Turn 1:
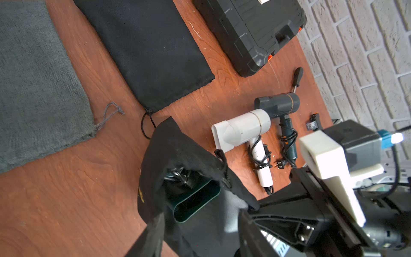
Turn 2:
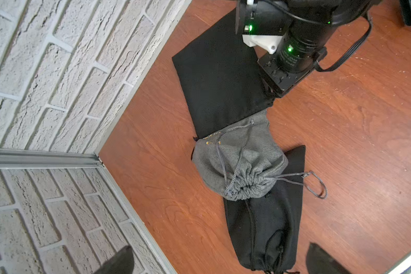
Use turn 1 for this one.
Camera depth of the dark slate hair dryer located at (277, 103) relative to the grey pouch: farther.
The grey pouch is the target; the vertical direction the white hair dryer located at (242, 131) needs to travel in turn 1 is up.
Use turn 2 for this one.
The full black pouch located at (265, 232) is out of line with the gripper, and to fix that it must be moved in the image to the left.
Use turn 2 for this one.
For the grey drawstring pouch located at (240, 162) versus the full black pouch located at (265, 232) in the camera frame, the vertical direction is up.
